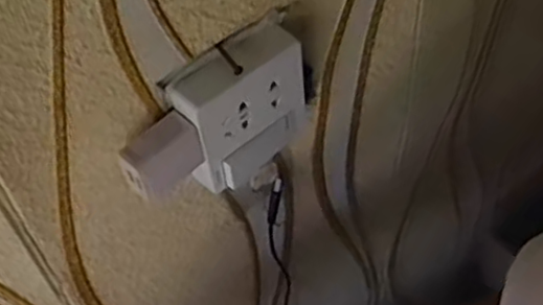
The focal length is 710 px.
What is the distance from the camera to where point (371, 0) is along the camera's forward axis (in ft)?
1.707

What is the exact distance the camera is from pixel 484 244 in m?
0.963

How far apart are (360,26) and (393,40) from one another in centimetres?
4.7

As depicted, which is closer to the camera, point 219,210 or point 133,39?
point 133,39

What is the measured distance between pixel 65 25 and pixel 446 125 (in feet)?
1.623

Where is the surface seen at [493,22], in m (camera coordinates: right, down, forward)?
(0.215, -0.126, 0.681)

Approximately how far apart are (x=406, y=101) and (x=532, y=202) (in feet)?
2.374

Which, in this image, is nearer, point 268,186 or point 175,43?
point 175,43

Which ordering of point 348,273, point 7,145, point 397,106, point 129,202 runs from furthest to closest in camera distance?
1. point 348,273
2. point 397,106
3. point 129,202
4. point 7,145

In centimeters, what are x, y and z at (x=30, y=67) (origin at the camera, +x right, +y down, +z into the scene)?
(-12.1, -4.3, 36.0)

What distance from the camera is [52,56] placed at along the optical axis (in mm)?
366

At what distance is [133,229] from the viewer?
50.0cm

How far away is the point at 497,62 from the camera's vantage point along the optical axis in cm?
98.2

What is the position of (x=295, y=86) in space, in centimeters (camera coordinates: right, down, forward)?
(1.7, -4.5, 48.2)

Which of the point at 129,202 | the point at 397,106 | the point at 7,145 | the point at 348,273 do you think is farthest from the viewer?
the point at 348,273

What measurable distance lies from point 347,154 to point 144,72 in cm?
26.6

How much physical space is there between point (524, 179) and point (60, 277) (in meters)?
0.957

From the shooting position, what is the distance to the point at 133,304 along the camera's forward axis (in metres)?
0.561

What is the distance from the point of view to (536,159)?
119.7 centimetres

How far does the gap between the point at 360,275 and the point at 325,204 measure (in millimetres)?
191

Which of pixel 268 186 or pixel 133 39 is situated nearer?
pixel 133 39

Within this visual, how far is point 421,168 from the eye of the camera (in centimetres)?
77.6

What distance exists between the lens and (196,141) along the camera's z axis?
0.443 metres
